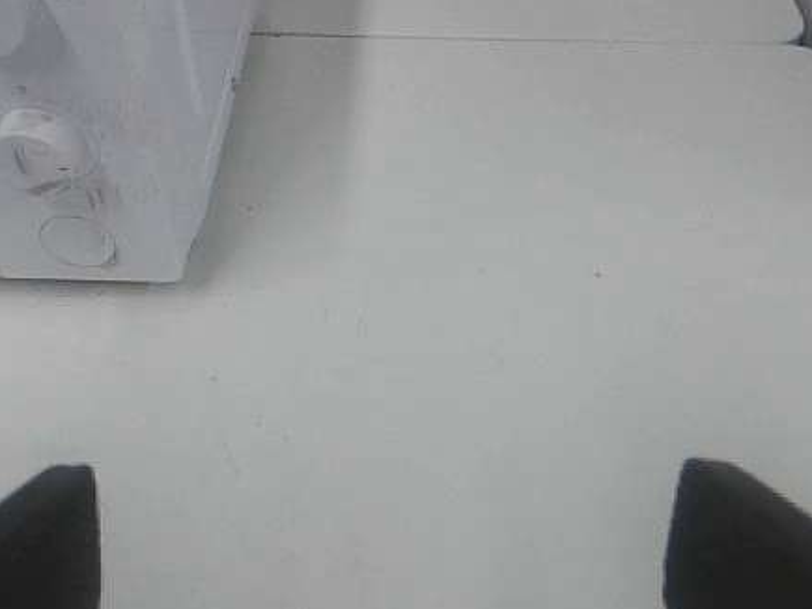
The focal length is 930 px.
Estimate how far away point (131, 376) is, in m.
0.454
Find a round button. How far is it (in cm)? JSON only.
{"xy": [75, 240], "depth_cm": 45.0}
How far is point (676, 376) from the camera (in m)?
0.454
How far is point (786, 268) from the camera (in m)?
0.503
